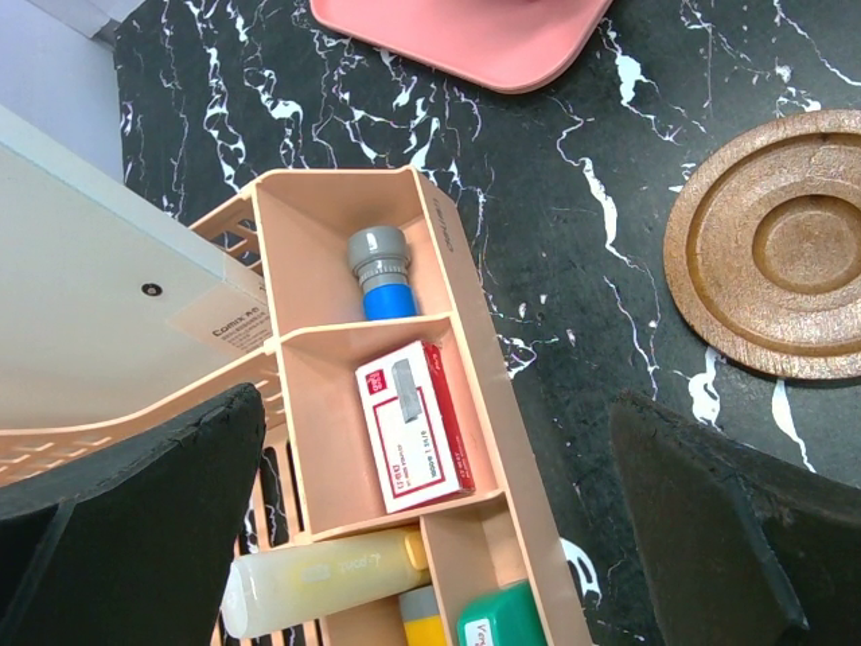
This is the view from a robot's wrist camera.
Determine which of the pink tray at (503, 43) and the small organizer box at (293, 214) is farther from the gripper's fingertips and name it.
[A] the small organizer box [B] the pink tray
[B]
Keeping the camera still, which direction would the ringed coaster at (833, 234) have to move to be centred left-to-right in the image? Pick left or right.
[A] right [B] left
[B]
Would getting the ringed coaster at (833, 234) to the pink tray at (503, 43) involve moving it closer to the camera or farther from the camera?
[A] closer [B] farther
[B]
Compared to the pink tray at (503, 43), is the ringed coaster at (833, 234) down or up on screen?
[A] down [B] up
[A]
